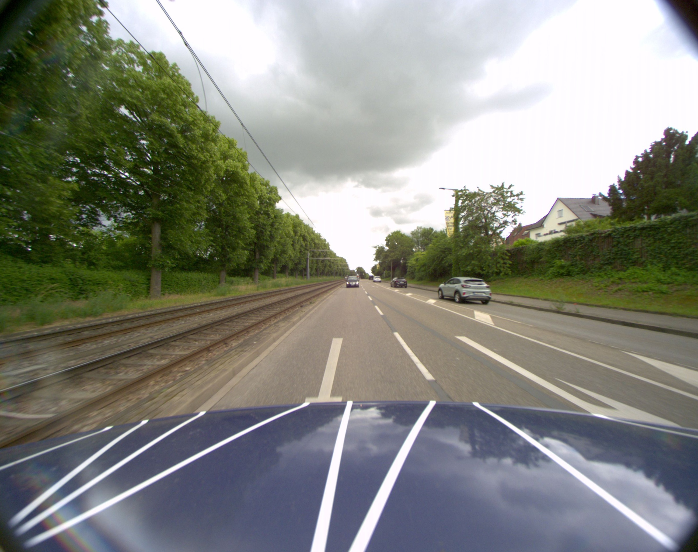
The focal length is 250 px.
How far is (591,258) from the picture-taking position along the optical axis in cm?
1575

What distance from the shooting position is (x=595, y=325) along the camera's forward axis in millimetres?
8737

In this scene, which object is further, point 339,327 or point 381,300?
point 381,300

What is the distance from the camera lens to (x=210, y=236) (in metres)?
21.8

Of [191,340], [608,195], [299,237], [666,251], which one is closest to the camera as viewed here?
[191,340]

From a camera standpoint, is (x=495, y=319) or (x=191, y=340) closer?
(x=191, y=340)

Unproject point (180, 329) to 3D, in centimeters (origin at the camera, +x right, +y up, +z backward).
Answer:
(-573, -172, -825)

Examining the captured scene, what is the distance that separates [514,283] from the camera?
21.0 metres

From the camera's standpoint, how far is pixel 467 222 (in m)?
23.7

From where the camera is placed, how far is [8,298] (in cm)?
895

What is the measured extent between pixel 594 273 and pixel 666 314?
7.62 m

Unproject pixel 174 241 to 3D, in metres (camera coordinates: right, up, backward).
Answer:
(-11.19, 2.38, -15.59)

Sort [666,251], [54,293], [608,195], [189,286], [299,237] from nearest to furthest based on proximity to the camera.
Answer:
[54,293] < [666,251] < [189,286] < [608,195] < [299,237]

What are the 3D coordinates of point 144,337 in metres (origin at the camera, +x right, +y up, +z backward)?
(-6.19, -1.75, -7.37)

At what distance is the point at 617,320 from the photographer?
29.4ft

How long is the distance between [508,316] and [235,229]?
22017mm

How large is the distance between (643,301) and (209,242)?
2572cm

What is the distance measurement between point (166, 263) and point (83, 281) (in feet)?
14.2

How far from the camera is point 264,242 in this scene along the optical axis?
30.8 meters

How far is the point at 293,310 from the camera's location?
12555 mm

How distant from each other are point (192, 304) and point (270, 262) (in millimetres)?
25734

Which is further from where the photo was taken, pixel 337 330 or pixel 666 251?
pixel 666 251

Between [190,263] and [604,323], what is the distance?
2742cm
